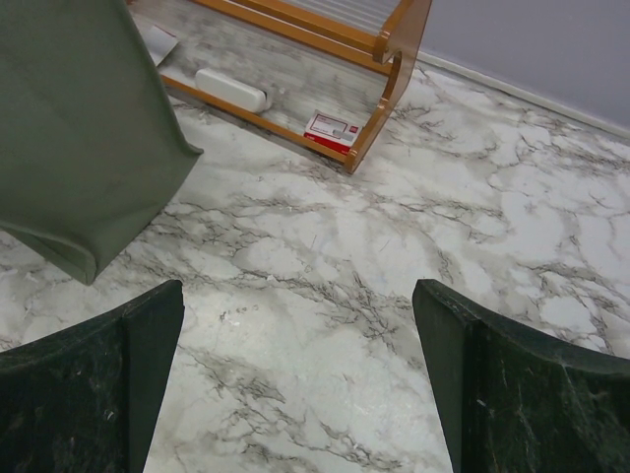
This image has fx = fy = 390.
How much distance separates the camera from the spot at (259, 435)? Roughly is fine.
about 37 centimetres
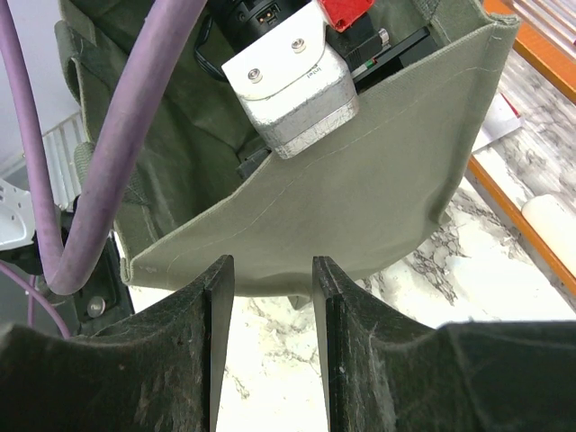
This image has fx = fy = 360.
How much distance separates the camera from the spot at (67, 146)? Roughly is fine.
about 65 centimetres
